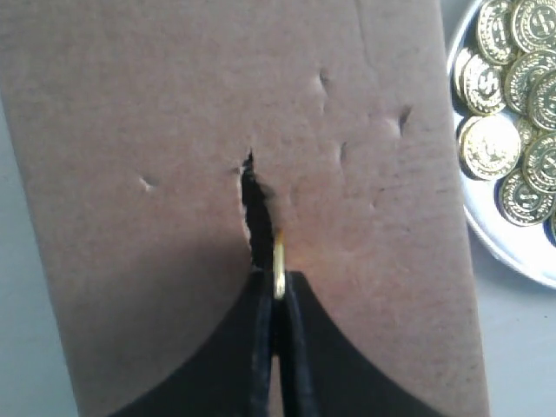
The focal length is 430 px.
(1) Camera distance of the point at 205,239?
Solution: 133 millimetres
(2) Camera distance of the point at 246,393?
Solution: 63 millimetres
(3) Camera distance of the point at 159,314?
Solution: 135 millimetres
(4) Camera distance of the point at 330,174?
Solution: 133 millimetres
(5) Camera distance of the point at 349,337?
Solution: 139 millimetres
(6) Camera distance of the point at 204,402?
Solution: 60 millimetres
